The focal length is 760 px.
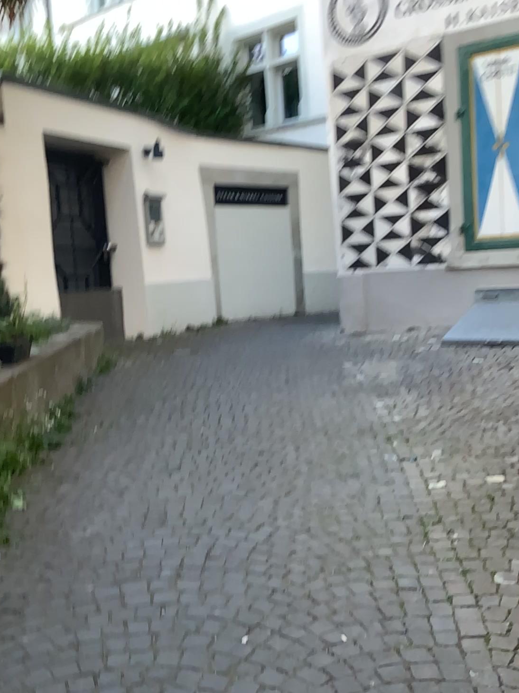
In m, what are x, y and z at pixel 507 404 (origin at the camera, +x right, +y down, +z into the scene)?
(1.51, 0.35, 4.62)

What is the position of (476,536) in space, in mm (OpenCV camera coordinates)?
(828, 725, 2905)

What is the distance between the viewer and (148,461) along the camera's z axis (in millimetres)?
3893

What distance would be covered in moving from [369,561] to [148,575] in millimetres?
788

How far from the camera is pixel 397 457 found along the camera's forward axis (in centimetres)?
391

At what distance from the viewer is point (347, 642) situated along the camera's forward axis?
2.24 meters

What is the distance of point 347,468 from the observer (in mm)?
3778

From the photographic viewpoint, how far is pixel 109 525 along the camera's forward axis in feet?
10.1

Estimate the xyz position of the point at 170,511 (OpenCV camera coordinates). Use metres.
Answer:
(-0.38, 0.69, 3.22)

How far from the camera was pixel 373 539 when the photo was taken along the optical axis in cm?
293

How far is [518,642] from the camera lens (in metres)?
2.20

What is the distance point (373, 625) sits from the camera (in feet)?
7.65

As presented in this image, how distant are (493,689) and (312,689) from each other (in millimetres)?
475

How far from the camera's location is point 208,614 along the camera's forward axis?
2405 millimetres

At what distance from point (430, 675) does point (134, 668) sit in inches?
32.1

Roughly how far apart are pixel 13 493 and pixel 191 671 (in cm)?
156
